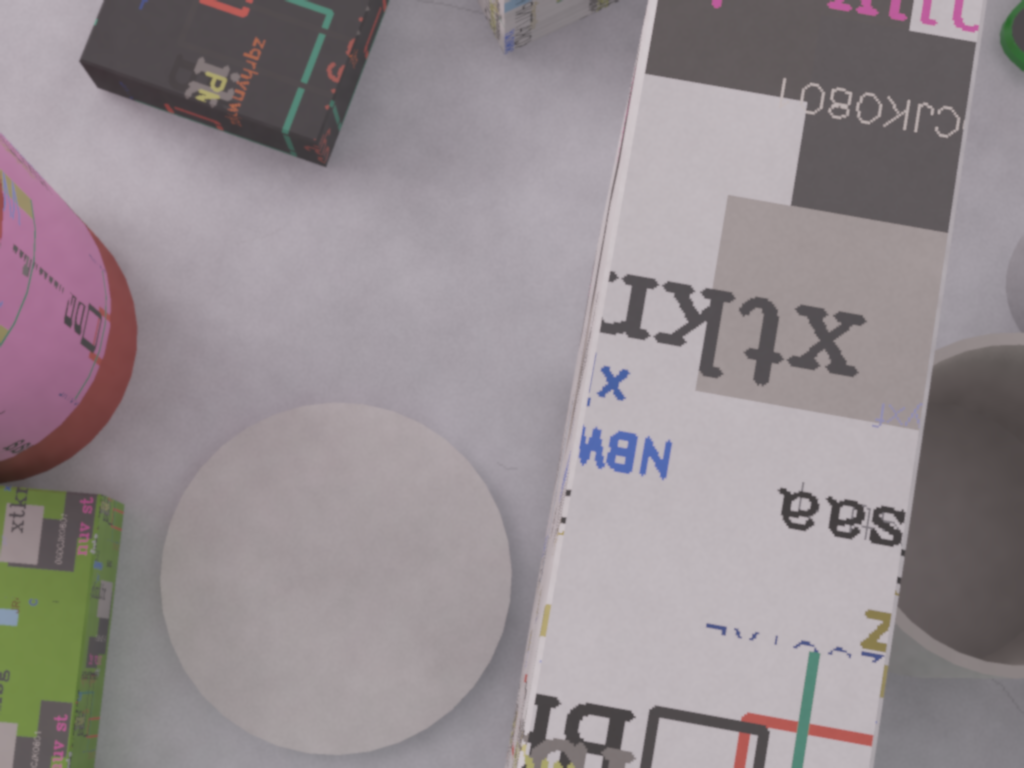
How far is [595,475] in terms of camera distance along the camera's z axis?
29.8 cm

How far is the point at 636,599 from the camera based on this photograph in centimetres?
29.6

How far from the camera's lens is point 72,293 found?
1.608 ft

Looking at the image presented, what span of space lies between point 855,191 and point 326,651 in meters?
0.30

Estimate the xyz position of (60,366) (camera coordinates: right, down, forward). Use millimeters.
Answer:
(-117, -5, 499)

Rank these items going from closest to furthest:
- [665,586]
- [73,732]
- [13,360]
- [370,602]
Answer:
[665,586] < [13,360] < [73,732] < [370,602]

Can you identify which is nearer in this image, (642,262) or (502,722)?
(642,262)

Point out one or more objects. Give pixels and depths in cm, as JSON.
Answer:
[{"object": "coaster", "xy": [335, 578], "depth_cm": 56.1}]

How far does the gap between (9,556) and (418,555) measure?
0.380ft

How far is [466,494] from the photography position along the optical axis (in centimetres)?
56.5

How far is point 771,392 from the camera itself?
0.30 meters

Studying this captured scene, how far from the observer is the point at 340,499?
565 millimetres

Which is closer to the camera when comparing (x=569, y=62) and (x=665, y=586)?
(x=665, y=586)

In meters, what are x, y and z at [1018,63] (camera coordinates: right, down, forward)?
(0.154, -0.098, 0.585)

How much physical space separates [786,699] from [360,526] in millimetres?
284

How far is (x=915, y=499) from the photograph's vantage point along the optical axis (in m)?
0.56

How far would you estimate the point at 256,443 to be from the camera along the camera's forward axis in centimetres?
56.7

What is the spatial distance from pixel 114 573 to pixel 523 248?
6.09 inches
